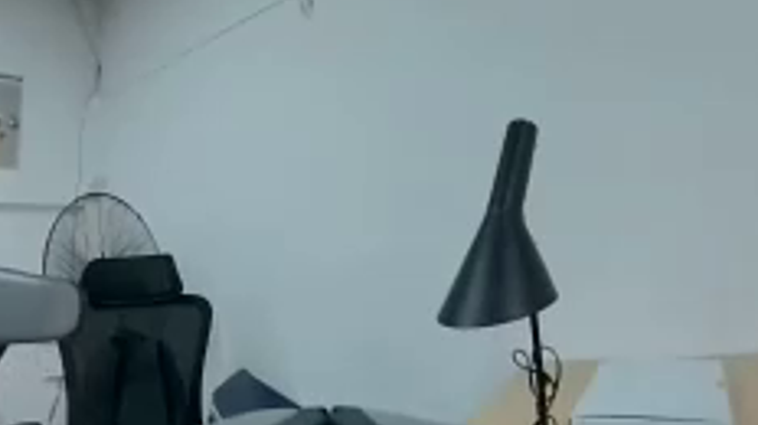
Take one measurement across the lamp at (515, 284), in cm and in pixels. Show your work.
Real size ≈ 11.2 cm
Endpoints: (455, 284), (553, 284)
Size in pixels = 553 - 455 = 98 px
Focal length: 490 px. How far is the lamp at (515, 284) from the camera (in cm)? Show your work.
Distance from the camera = focal length · real size / size in pixels = 490 · 11.2 / 98 = 56.0 cm
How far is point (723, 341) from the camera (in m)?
0.97
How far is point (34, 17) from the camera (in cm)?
270.0
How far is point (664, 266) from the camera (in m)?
1.08
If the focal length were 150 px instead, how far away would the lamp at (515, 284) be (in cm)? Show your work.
Distance from the camera = focal length · real size / size in pixels = 150 · 11.2 / 98 = 17.1 cm
